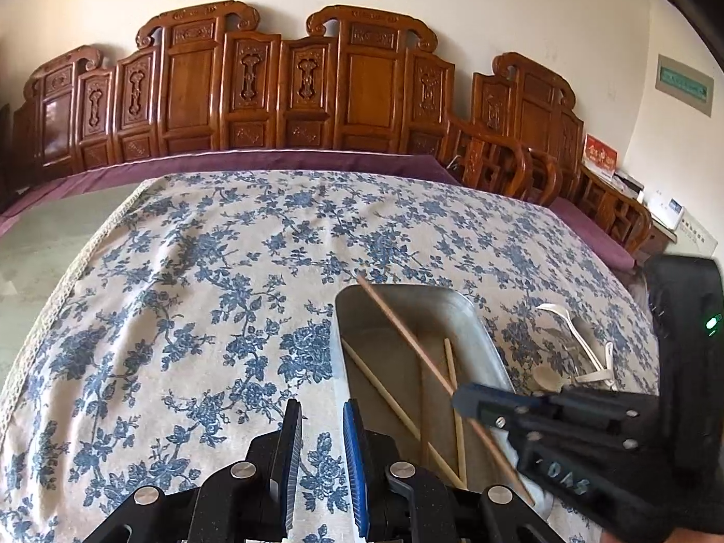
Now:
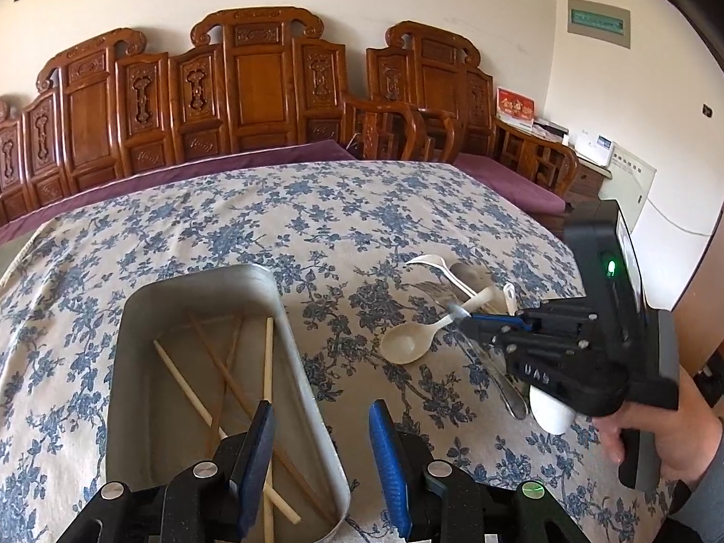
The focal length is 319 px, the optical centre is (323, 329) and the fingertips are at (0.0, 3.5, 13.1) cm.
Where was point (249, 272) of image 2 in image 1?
[446, 295]
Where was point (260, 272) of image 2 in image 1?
[458, 298]
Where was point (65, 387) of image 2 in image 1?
[221, 371]
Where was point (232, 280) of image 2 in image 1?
[425, 298]
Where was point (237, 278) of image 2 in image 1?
[432, 297]
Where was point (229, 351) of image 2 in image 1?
[421, 365]
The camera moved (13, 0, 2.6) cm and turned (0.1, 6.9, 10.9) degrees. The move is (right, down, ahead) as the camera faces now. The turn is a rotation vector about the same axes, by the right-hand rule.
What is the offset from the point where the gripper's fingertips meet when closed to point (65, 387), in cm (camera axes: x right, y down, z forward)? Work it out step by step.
In image 1: (221, 371)
Lens distortion: too large to triangulate
Depth: about 21.7 cm
Right of the camera: about -23.5 cm
Down from the camera: about 5.3 cm
Offset = (right, down, depth) - fingertips = (-23.5, 5.3, 21.7) - (0.0, 3.5, 13.1) = (-23.5, 1.8, 8.6) cm
Between the fingers? no
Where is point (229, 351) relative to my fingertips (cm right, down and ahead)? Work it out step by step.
In image 1: (421, 365)
Lens distortion: small
Corrected for the turn = (421, 365) rotated by (-0.1, -6.9, -10.9) degrees = (385, 349)
Parallax in x = 385 - 229 = 156 px
Pixels from centre = 385 - 323 = 62 px
Depth = (focal length * move right - pixels from centre * move ahead) / parallax = (319 * 13 - 62 * 2.6) / 156 = (4147 - 161.2) / 156 = 3985.8 / 156 = 25.6 cm
Right of the camera: about -7.8 cm
Down from the camera: about 1.7 cm
Offset = (right, down, depth) - fingertips = (-7.8, 1.7, 25.6) - (0.0, 3.5, 13.1) = (-7.8, -1.8, 12.5) cm
Between the fingers? no
